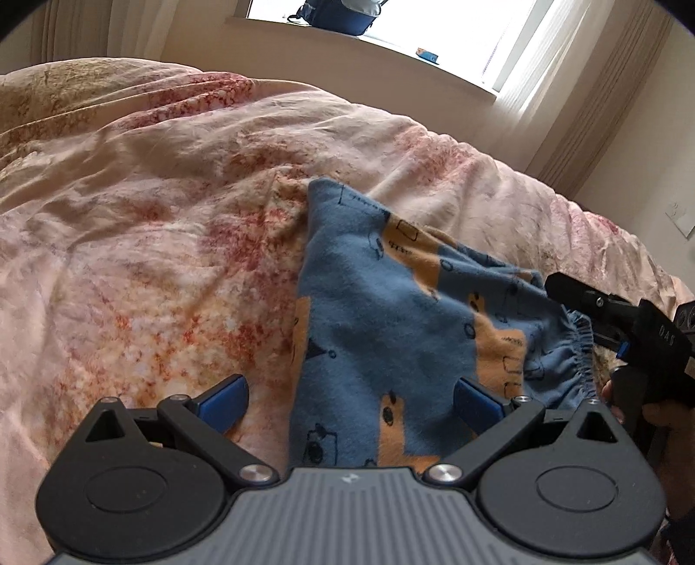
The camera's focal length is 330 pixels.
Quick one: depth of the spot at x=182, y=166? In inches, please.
7.9 inches
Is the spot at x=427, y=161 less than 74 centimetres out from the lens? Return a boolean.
true
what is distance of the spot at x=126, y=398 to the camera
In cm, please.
11.4 centimetres
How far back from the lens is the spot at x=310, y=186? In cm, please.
19.6 centimetres
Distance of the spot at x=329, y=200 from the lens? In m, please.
0.182 metres
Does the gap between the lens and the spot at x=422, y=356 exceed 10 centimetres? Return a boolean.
true
